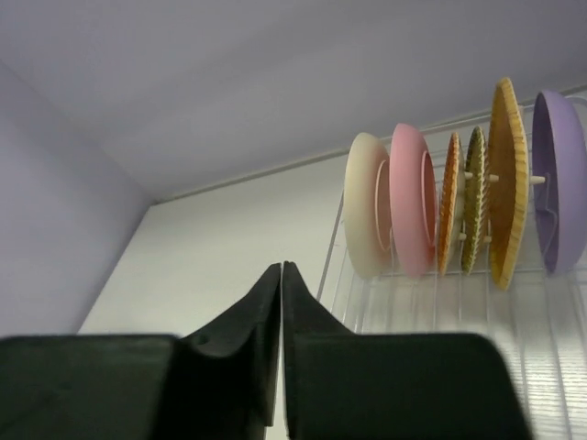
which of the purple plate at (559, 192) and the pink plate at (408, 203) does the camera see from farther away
That would be the pink plate.
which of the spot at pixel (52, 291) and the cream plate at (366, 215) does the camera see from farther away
That would be the spot at pixel (52, 291).
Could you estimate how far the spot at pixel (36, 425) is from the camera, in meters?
Roughly 0.030m.
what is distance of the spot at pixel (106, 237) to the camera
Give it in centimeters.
Estimated at 95.3cm.
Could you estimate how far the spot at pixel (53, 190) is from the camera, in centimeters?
It's about 85.1cm away.
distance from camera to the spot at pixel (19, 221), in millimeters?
782mm, roughly.
